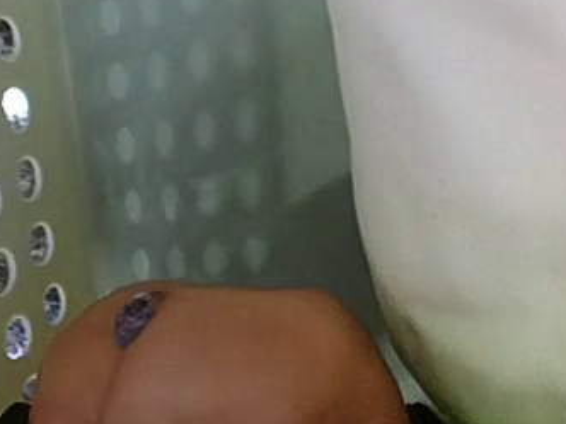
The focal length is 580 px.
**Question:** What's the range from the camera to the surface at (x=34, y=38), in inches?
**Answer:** 4.4 inches

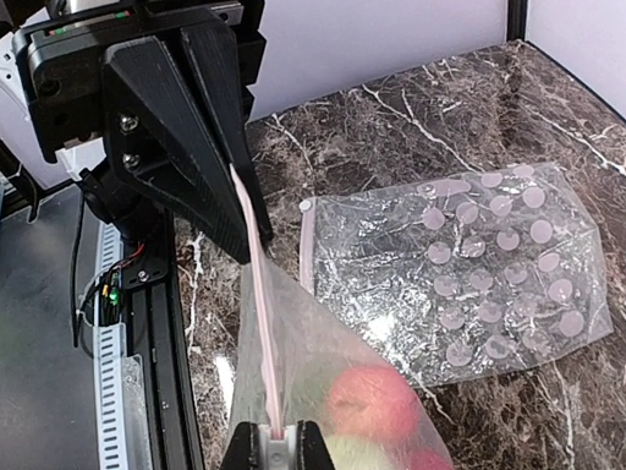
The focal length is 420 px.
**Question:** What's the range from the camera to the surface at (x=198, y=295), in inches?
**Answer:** 19.4 inches

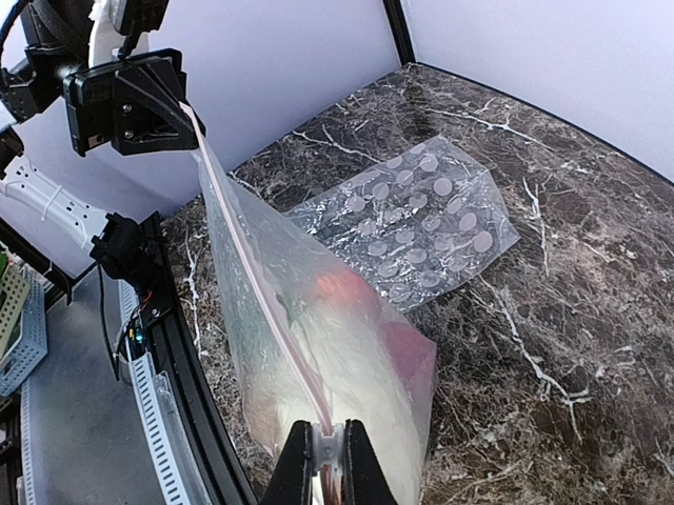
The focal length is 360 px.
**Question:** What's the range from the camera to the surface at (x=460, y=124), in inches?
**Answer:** 23.1 inches

